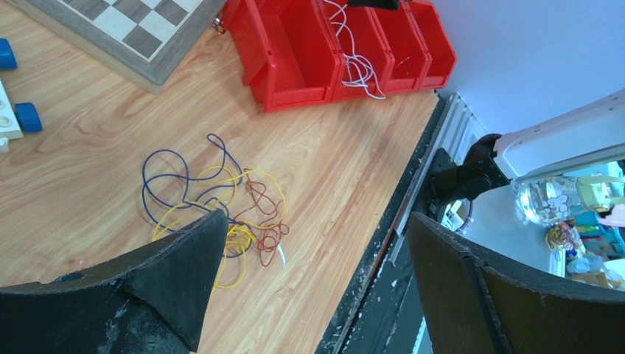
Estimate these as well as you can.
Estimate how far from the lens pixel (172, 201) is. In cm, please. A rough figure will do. 35
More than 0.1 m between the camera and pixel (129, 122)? Yes
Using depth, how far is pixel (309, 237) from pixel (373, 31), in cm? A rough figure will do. 36
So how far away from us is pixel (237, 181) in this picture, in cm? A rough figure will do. 41
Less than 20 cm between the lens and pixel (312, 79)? No
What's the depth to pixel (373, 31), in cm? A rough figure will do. 53
